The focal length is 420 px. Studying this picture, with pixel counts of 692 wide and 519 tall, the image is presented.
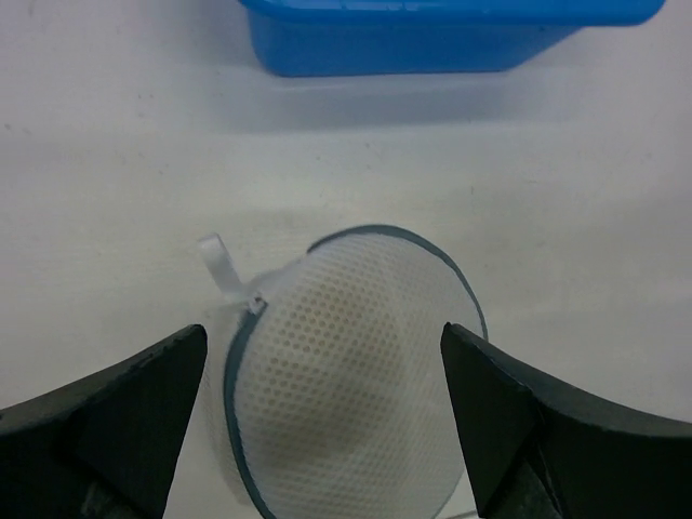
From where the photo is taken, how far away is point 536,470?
0.080m

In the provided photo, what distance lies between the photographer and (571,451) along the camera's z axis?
6.8 centimetres

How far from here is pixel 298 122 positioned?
34.0cm

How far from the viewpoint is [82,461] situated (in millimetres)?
77

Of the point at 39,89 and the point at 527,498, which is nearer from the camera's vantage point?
the point at 527,498

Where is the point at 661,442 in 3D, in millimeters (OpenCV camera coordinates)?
(36, 21, 49)

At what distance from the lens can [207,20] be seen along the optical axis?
329mm

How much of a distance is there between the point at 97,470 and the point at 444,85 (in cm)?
38.2

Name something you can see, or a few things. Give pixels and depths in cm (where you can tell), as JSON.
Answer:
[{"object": "bag", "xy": [346, 380], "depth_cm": 18.5}, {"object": "mesh", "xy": [325, 415]}]

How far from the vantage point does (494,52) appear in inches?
13.07

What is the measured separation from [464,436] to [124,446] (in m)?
0.091

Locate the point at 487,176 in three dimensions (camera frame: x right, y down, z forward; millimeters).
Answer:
(121, -78, 380)

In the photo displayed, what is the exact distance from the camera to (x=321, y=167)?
13.41 inches

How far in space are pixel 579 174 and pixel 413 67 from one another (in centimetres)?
19.6

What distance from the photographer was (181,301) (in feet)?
0.992

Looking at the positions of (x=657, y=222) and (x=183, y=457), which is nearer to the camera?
(x=183, y=457)

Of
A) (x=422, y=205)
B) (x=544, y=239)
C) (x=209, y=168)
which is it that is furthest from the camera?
(x=544, y=239)

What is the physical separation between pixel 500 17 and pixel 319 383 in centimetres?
23.4
